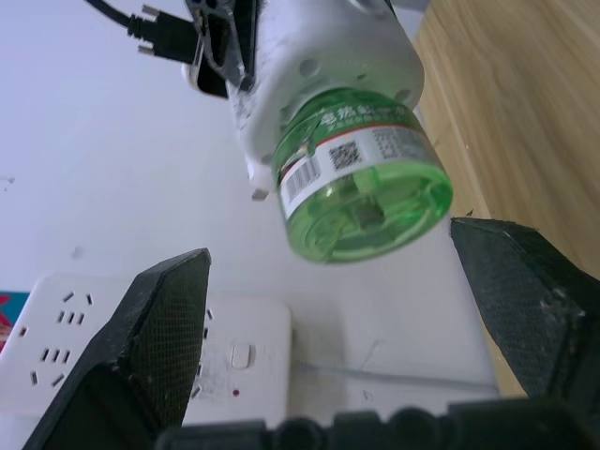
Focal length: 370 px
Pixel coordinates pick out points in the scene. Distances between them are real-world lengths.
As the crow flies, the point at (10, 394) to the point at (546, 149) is 408 millimeters.
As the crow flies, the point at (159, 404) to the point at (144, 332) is 15 millimeters.
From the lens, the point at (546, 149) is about 271 millimeters away.
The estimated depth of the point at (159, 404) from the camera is 68 millimeters.
